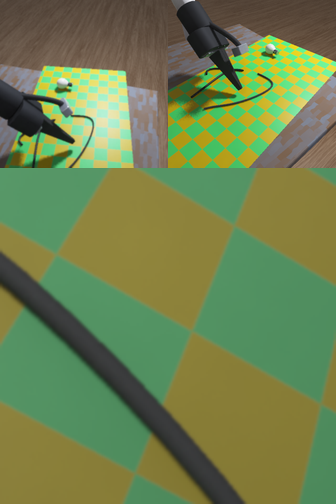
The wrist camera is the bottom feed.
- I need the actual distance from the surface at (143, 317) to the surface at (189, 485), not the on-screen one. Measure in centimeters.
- 3.7cm
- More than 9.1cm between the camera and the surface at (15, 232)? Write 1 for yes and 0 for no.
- 1
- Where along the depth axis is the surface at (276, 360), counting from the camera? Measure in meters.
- 0.144m
